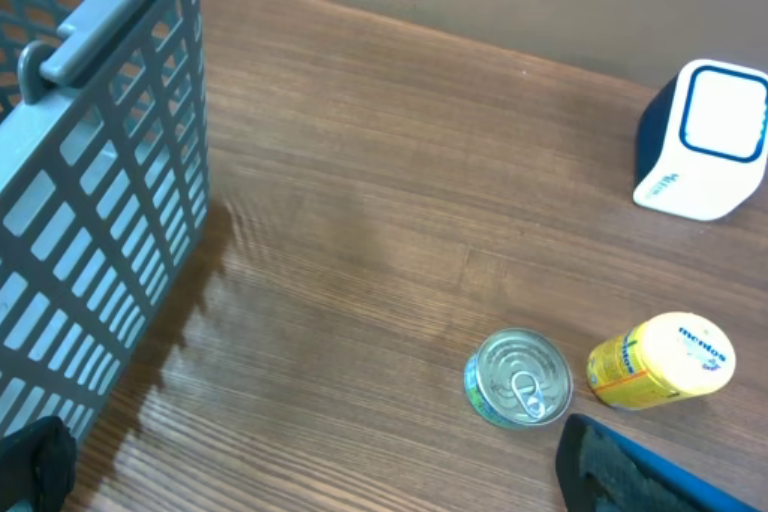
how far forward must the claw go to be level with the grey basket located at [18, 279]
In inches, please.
~4.0 in
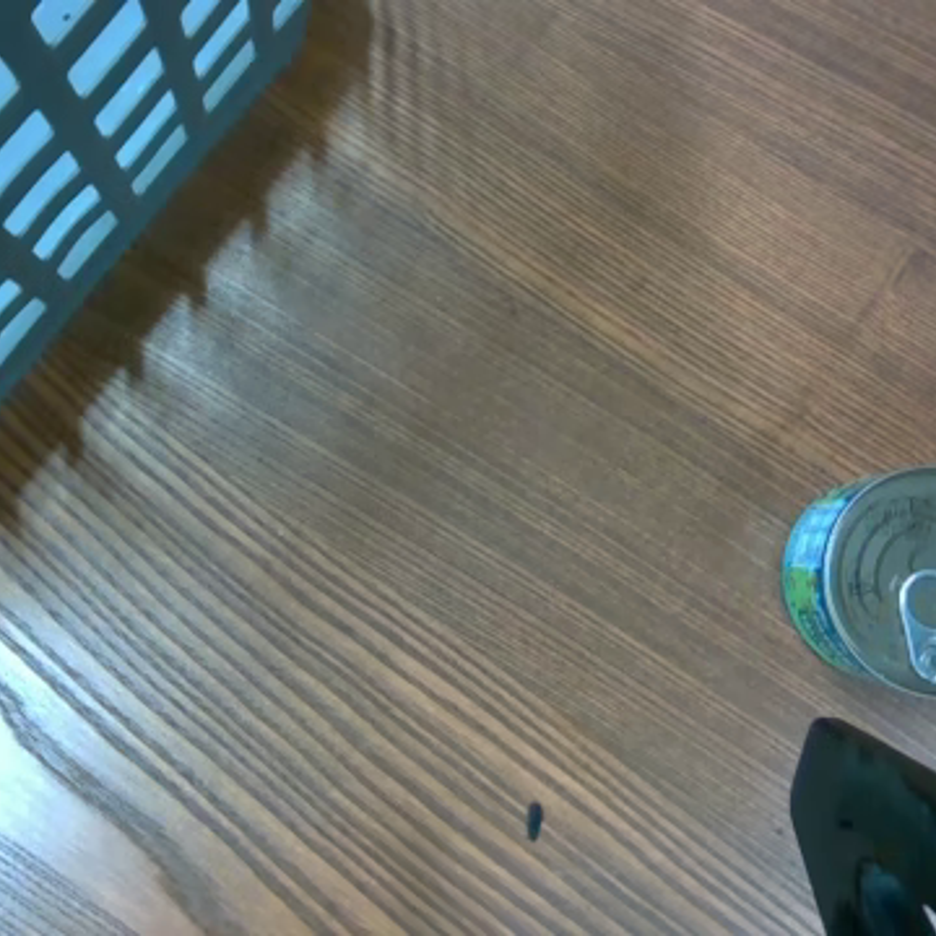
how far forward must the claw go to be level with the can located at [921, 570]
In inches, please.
~6.3 in
